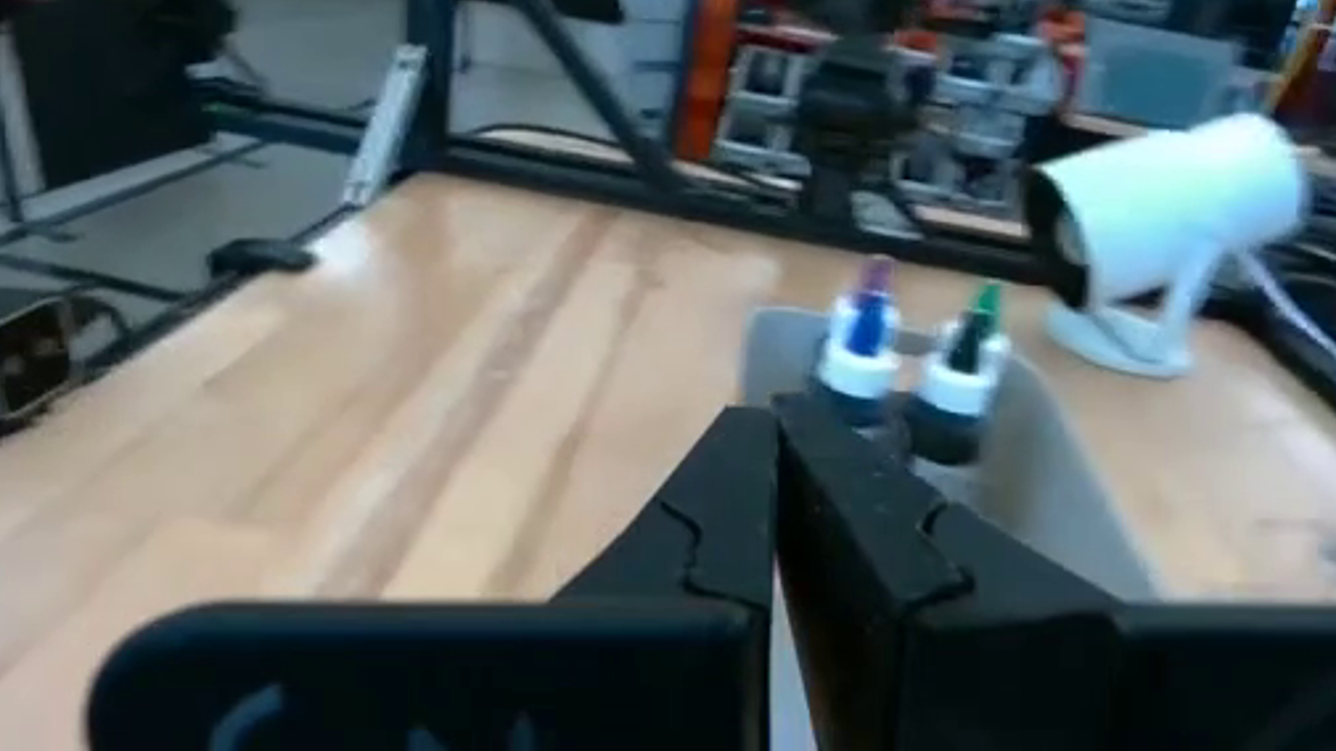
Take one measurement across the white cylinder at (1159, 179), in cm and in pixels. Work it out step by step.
True size ~ 8.7 cm
Edges: (1145, 136), (1186, 259)
Apparent size = sqrt((1186 - 1145)**2 + (259 - 136)**2) = 130 px
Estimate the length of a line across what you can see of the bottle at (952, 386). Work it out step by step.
True size ~ 2.7 cm
Edges: (925, 378), (993, 398)
Apparent size = sqrt((993 - 925)**2 + (398 - 378)**2) = 71 px
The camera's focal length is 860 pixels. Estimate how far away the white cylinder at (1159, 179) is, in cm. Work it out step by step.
Distance from the camera = focal length * true size / apparent size = 860 * 8.7 / 130 = 57.6 cm
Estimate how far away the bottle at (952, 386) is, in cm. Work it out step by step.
Distance from the camera = focal length * true size / apparent size = 860 * 2.7 / 71 = 32.7 cm
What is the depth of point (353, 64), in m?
3.469
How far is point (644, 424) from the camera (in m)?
0.451
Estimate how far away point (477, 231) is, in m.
0.654
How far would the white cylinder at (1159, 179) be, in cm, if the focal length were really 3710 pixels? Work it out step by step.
Distance from the camera = focal length * true size / apparent size = 3710 * 8.7 / 130 = 248.3 cm
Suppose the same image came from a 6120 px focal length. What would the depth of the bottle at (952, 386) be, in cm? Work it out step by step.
Distance from the camera = focal length * true size / apparent size = 6120 * 2.7 / 71 = 232.7 cm
